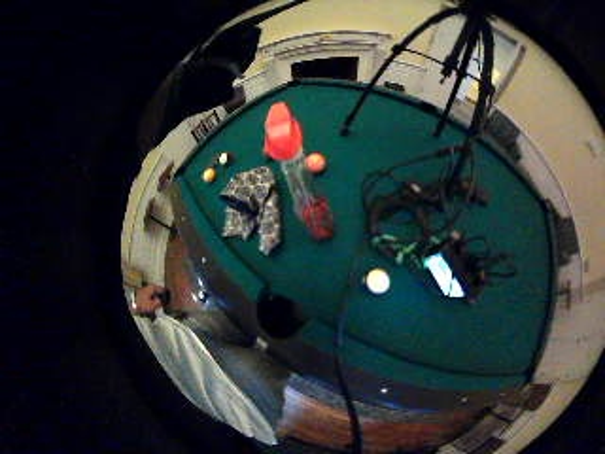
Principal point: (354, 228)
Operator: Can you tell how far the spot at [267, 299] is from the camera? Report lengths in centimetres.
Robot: 29.6 centimetres
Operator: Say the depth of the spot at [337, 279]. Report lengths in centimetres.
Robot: 33.0 centimetres
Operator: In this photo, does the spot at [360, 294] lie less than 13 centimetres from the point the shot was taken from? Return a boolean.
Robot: False
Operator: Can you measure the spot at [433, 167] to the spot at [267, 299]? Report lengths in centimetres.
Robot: 64.3 centimetres
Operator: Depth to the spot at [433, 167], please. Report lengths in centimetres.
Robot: 47.8 centimetres
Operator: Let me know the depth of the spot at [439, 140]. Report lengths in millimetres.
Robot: 580 millimetres
